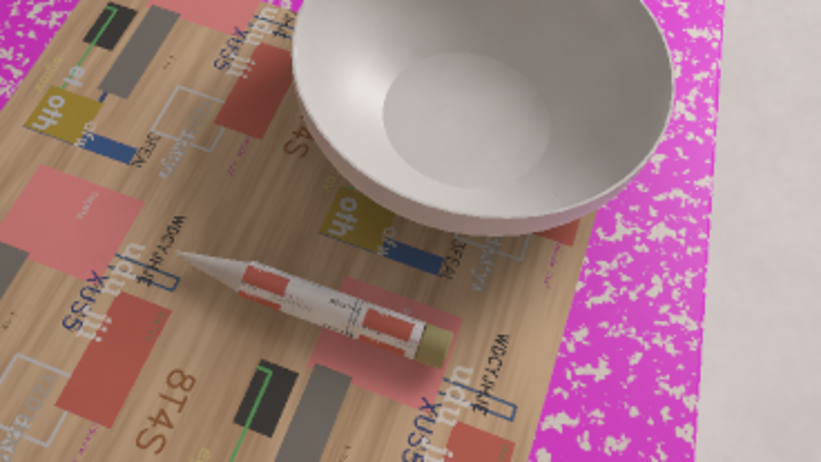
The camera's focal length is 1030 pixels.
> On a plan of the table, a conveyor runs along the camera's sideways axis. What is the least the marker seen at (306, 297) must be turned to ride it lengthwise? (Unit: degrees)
18
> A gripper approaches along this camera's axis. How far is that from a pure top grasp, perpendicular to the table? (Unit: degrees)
30
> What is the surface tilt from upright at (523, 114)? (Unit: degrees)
90
